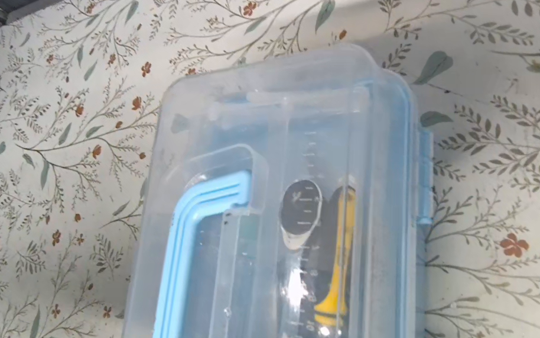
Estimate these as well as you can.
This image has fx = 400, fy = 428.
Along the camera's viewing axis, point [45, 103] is 58.1cm out.
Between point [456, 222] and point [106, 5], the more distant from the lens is point [106, 5].
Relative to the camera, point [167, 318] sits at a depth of 20.9cm.
